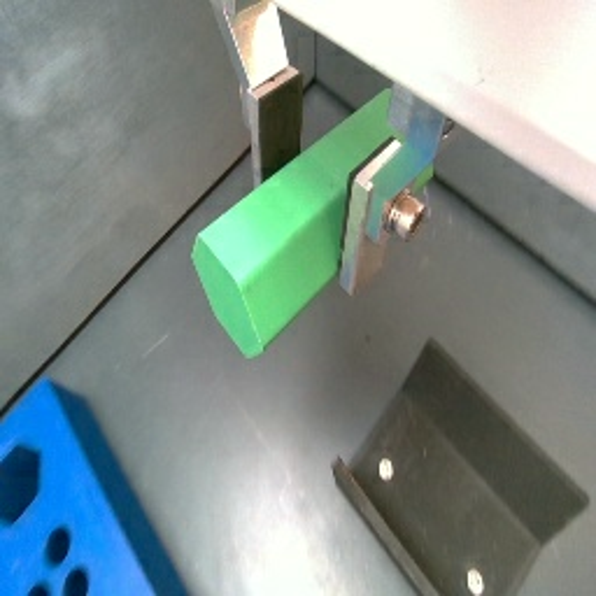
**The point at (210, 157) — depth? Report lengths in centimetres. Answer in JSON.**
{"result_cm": 38.5}

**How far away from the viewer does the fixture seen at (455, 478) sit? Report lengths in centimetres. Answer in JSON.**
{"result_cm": 26.4}

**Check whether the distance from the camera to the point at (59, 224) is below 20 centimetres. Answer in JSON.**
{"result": false}

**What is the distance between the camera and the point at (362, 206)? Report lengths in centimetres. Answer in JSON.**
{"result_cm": 11.6}

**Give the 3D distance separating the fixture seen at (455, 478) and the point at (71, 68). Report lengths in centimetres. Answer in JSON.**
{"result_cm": 41.0}

